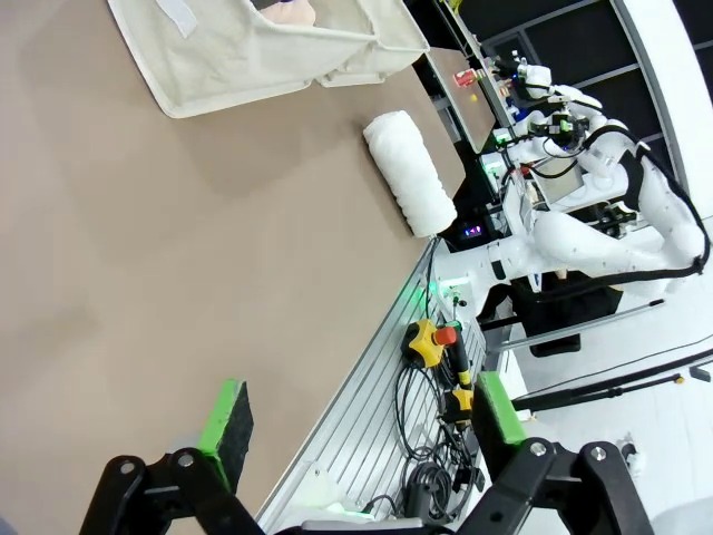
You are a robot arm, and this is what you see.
**Is the surface at <334, 155> more distant from the camera than 23 centimetres? True or false?**
true

**What's the depth of the surface at <101, 370> in this frame?**
23.0 centimetres

**The surface at <603, 30> is how far from the camera?**
317.2 centimetres

**How far away from the viewer does the surface at <140, 249> sit?**
28.1 centimetres

**What's the distance from my viewpoint to the surface at <679, 411>?**
183.0 centimetres

**need distance the surface at <679, 411> to the surface at <140, 249>**
280.7 centimetres

